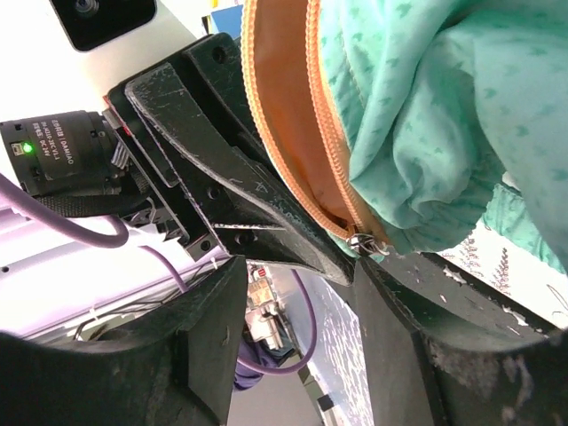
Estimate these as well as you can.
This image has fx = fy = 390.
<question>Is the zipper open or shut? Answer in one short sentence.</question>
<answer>The zipper is open.</answer>
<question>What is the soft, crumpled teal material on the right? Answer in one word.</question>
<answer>Fabric</answer>
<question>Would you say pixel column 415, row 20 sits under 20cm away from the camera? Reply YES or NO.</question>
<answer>YES</answer>
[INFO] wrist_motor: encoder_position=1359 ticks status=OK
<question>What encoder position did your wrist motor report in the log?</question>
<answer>1359 ticks</answer>
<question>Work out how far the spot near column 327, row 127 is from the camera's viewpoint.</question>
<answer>10.6cm</answer>
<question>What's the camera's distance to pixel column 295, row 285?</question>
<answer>62.0cm</answer>
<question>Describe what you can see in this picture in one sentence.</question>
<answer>Black gripper fingers are next to a metal slider on an orange-edged zipper attached to crumpled teal fabric, with robot hardware and purple cables on the left.</answer>
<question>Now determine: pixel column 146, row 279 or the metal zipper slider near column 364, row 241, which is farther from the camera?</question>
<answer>Pixel column 146, row 279</answer>
